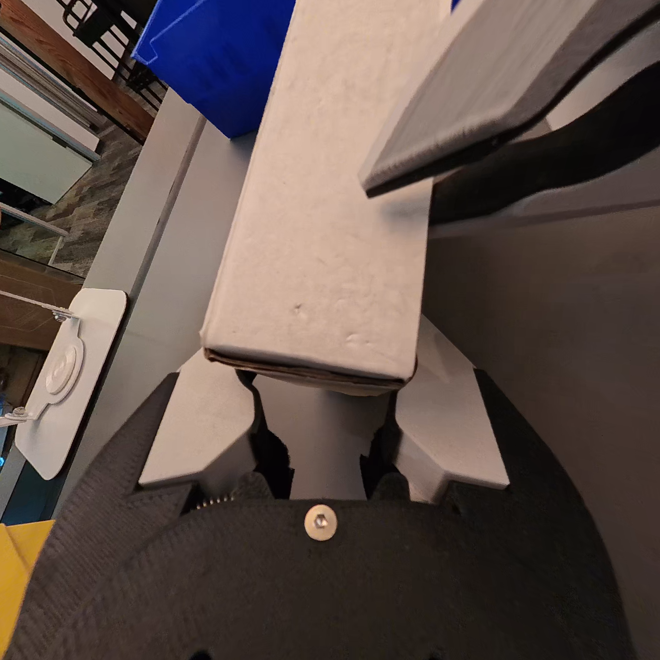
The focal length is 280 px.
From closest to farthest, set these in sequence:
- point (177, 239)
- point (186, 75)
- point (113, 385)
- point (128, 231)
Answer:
point (186, 75), point (113, 385), point (177, 239), point (128, 231)

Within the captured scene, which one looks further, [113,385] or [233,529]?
[113,385]

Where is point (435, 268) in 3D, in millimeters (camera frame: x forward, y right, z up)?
(169, 64, 38)

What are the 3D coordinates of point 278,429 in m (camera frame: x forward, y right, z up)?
(0.188, -0.035, -0.068)

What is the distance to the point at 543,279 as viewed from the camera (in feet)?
0.459

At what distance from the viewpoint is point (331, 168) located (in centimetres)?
7.2

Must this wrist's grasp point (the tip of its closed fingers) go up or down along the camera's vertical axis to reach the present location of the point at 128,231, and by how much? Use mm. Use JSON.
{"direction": "up", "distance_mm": 129}

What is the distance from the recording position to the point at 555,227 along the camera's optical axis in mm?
144

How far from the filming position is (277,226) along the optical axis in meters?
0.069

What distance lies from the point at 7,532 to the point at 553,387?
386mm

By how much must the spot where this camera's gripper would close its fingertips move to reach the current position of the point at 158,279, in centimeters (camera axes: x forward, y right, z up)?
(16.9, -19.8, 4.4)

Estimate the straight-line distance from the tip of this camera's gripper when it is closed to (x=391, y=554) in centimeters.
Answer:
11.9

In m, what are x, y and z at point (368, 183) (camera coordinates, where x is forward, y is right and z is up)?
(0.056, 0.008, 0.030)

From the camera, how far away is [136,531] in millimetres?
53

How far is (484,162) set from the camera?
63mm

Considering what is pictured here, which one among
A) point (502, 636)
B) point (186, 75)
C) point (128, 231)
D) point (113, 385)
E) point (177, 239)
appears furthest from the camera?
point (128, 231)

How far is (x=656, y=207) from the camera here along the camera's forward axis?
0.415 feet

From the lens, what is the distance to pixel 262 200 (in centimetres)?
7.1

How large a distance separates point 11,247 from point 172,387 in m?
6.143

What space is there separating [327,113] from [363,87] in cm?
1.3

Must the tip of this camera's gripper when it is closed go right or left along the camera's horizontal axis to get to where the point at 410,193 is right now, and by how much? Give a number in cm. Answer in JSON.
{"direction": "right", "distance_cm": 2.1}

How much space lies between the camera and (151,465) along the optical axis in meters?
0.063

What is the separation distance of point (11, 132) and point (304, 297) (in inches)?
181.20

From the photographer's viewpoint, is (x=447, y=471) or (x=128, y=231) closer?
(x=447, y=471)

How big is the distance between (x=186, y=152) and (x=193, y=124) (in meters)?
0.052

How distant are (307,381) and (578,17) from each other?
8.4 cm

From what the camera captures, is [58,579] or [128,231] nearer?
[58,579]
